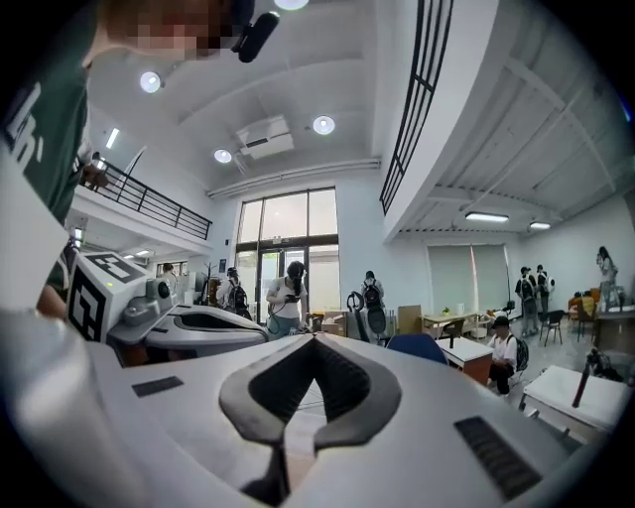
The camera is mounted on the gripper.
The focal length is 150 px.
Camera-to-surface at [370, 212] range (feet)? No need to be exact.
13
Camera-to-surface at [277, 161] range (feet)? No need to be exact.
14
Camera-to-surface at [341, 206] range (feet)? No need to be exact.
13
